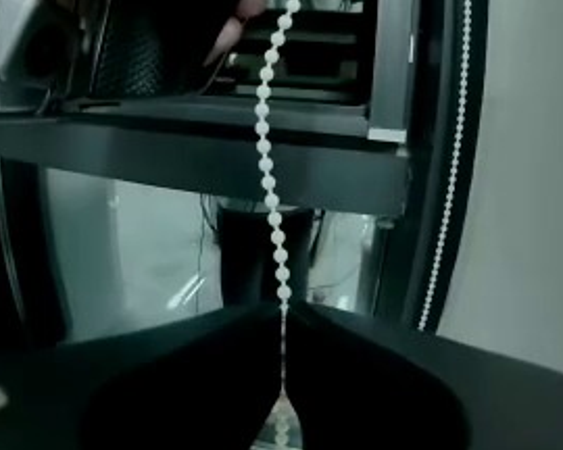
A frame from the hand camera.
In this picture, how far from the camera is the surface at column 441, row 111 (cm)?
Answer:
20.4 centimeters.
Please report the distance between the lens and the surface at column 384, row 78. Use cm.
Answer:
23.5 centimeters.
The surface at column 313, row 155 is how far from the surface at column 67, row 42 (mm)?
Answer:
223 millimeters.
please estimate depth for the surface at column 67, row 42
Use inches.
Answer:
3.8 inches.
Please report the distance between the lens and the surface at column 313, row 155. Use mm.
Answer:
286 millimeters.
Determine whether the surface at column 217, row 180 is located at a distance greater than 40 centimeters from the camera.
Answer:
Nope.
